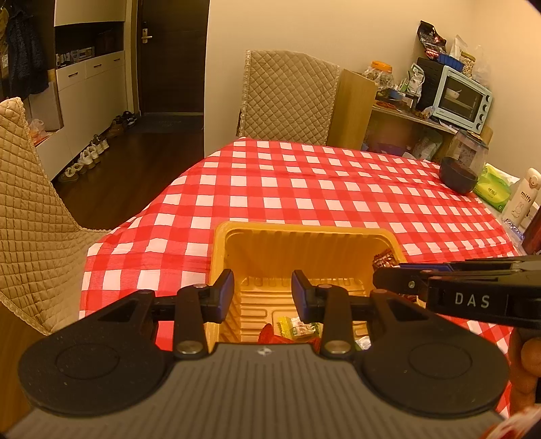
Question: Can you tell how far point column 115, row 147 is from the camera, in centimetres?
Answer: The depth is 206.7 cm.

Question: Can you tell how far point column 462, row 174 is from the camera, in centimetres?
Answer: The depth is 51.0 cm.

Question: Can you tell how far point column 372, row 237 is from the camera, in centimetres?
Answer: The depth is 28.4 cm.

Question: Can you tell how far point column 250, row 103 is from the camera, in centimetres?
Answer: The depth is 105.6 cm.

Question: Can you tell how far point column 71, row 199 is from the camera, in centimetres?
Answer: The depth is 145.3 cm.

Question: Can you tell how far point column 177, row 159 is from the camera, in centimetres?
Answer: The depth is 197.4 cm.

